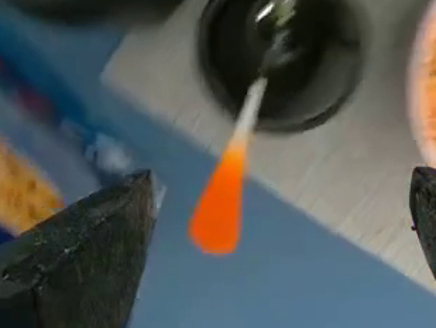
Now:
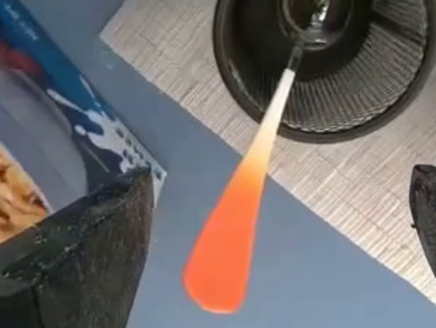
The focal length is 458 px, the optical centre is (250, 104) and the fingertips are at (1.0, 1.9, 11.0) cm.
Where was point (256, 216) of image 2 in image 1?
[240, 198]
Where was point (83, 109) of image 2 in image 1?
[93, 134]
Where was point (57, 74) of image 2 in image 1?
[68, 108]
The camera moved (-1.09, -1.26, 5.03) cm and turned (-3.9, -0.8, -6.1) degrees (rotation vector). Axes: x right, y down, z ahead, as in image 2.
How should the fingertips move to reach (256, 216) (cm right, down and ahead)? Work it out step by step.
Same point in image 1: (240, 198)
Lens distortion: small
Without the rotation = (240, 198) rotated by (3.9, 0.8, 6.1) degrees = (238, 165)
Parallax in y = 165 - 216 = -51 px
Pixels from centre = 165 - 104 = 61 px
Depth = (focal length * move down - pixels from centre * move ahead) / parallax = (458 * (-1.26) - 61 * 5.03) / (-51) = (-577.08 - 306.83) / (-51) = -883.91 / (-51) = 17.3 cm
Right of the camera = (x - centre x) * depth / focal length = (256 - 250) * 17.3 / 458 = 0.2 cm
Down from the camera = (y - centre y) * depth / focal length = (216 - 104) * 17.3 / 458 = 4.2 cm
From the fingertips = (right, down, depth) - fingertips = (0.2, 4.2, 17.3) - (1.0, 1.9, 11.0) = (-0.8, 2.3, 6.3) cm
Between the fingers? no
